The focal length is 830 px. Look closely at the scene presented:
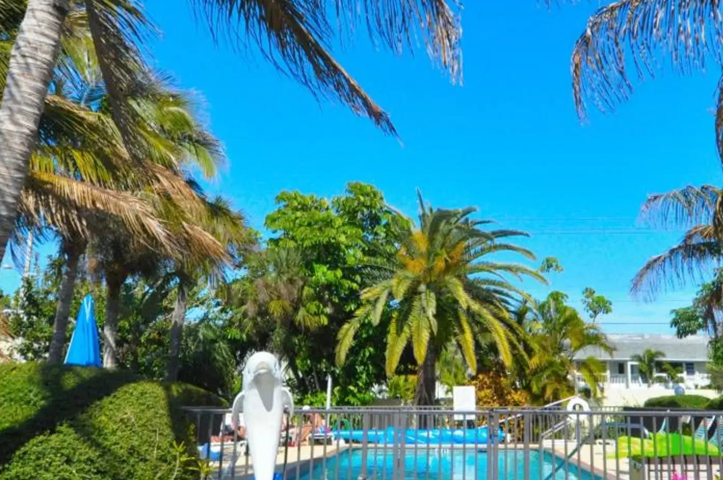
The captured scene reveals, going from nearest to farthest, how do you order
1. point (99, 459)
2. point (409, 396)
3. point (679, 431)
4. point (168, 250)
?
point (99, 459) → point (679, 431) → point (168, 250) → point (409, 396)

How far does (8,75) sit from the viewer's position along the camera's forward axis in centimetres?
642

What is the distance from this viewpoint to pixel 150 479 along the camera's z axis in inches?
288

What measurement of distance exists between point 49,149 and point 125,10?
3603 millimetres

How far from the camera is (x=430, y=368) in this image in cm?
2466

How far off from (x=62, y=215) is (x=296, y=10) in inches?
219

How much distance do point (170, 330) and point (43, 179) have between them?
67.9 feet

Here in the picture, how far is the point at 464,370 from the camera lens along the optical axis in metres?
27.5

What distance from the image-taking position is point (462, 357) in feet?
89.9

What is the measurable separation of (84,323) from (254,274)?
1621 cm

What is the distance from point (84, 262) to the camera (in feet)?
84.6

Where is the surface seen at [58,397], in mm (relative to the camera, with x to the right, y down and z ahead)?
(-2549, 1327, 7413)

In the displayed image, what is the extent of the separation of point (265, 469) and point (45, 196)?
526 centimetres

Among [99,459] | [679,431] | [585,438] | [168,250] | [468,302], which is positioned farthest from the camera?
[468,302]

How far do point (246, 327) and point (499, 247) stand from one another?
10.7m

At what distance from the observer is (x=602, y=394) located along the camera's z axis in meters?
37.7

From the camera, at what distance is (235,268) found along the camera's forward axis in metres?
18.6

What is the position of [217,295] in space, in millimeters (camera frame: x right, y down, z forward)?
(-4874, 1864, 29243)

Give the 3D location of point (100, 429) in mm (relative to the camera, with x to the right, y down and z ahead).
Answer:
(-2138, 1563, 7207)

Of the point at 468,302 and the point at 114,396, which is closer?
the point at 114,396

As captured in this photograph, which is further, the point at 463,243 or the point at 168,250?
the point at 463,243

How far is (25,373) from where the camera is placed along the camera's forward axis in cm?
760

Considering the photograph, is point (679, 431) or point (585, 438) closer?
point (679, 431)
